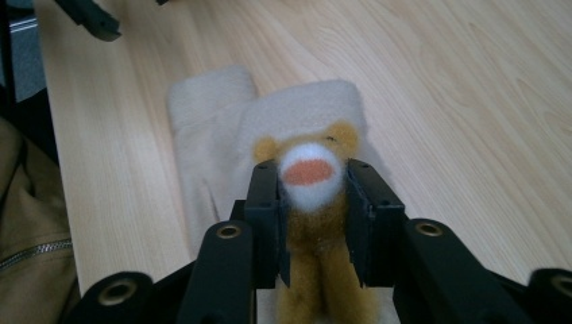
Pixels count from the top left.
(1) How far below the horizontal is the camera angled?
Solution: ~69 degrees.
